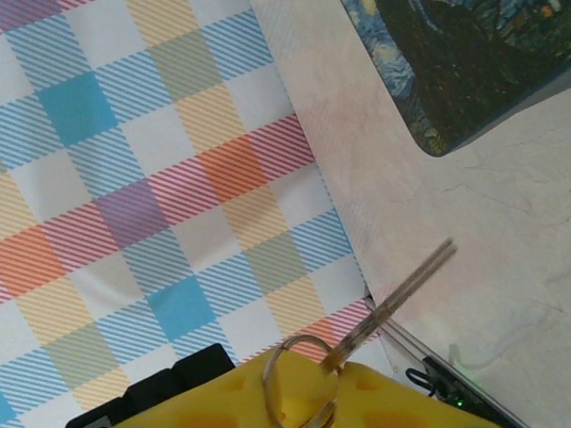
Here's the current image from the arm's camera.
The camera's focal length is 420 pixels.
The distance of the point at x=92, y=182 from the blue tin @ x=471, y=47 is about 63.3 cm.
The distance between the lens and the blue tin @ x=471, y=47 is 12.3 cm.
From the viewpoint of this photo, the point at x=141, y=335 is 68.6 cm away.
Measured in 3D, the distance from the point at x=156, y=48 to the point at x=317, y=82 is 30.0 cm.
Checking the point at x=168, y=46 against the point at x=317, y=82, the one with less depth is the point at x=317, y=82.
